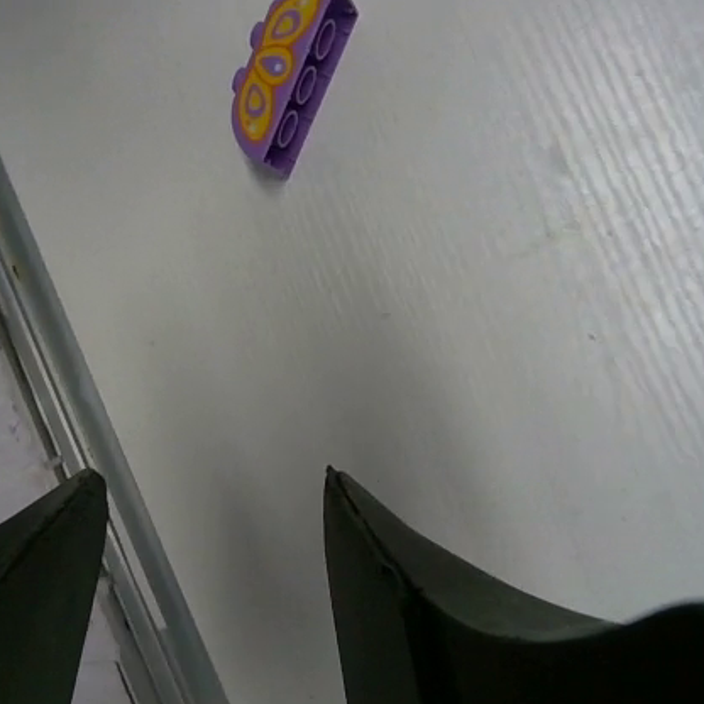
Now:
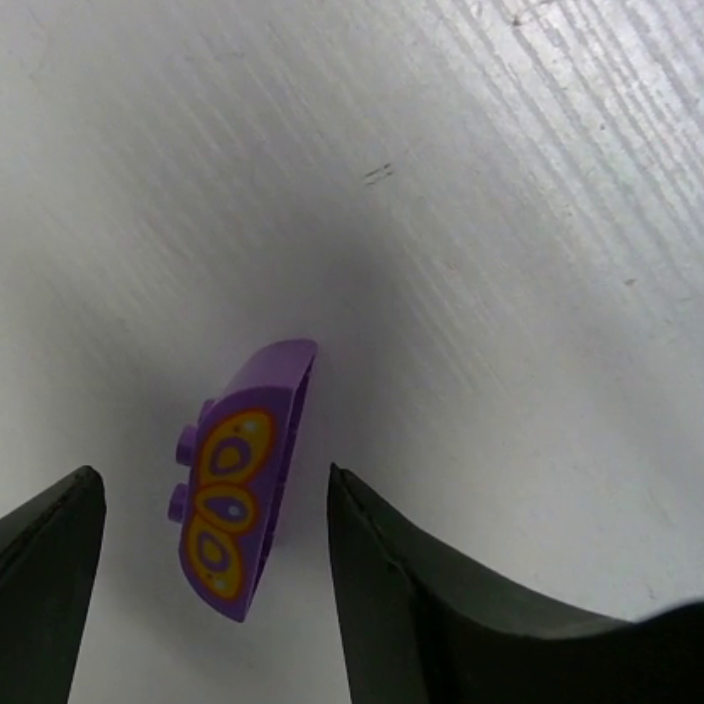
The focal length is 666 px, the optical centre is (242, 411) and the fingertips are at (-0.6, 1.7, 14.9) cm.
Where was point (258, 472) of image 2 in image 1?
[300, 36]
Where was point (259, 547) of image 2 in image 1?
[287, 97]
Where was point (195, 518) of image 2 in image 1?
[251, 74]
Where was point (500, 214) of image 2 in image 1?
out of view
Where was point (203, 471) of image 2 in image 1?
[266, 36]
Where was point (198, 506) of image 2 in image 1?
[255, 64]
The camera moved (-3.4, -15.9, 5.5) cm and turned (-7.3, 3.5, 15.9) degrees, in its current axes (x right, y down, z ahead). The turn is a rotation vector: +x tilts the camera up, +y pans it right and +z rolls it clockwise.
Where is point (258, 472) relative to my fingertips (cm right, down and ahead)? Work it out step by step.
In image 1: (300, 36)
Lens distortion: small
Corrected for the turn = (300, 36) rotated by (7.3, -3.5, -15.9) degrees = (136, -81)
Parallax in y = -81 - 472 = -553 px
Pixels from centre = -81 - 411 = -492 px
Depth = (focal length * move down - pixels from centre * move ahead) / parallax = (666 * (-15.9) - (-492) * 5.5) / (-553) = (-10589.4 - (-2706)) / (-553) = -7883.4 / (-553) = 14.3 cm
Right of the camera = (x - centre x) * depth / focal length = (258 - 242) * 14.3 / 666 = 0.3 cm
Down from the camera = (y - centre y) * depth / focal length = (472 - 411) * 14.3 / 666 = 1.3 cm
Offset = (right, down, depth) - fingertips = (0.3, 1.3, 14.3) - (-0.6, 1.7, 14.9) = (0.9, -0.4, -0.6) cm
Between the fingers? yes
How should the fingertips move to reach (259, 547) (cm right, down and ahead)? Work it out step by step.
In image 1: (287, 97)
Lens distortion: small
Corrected for the turn = (287, 97) rotated by (7.3, -3.5, -15.9) degrees = (142, -8)
Parallax in y = -8 - 547 = -555 px
Pixels from centre = -8 - 411 = -419 px
Depth = (focal length * move down - pixels from centre * move ahead) / parallax = (666 * (-15.9) - (-419) * 5.5) / (-555) = (-10589.4 - (-2304.5)) / (-555) = -8284.9 / (-555) = 14.9 cm
Right of the camera = (x - centre x) * depth / focal length = (259 - 242) * 14.9 / 666 = 0.4 cm
Down from the camera = (y - centre y) * depth / focal length = (547 - 411) * 14.9 / 666 = 3.0 cm
Offset = (right, down, depth) - fingertips = (0.4, 3.0, 14.9) - (-0.6, 1.7, 14.9) = (1.0, 1.3, 0.0) cm
Between the fingers? yes
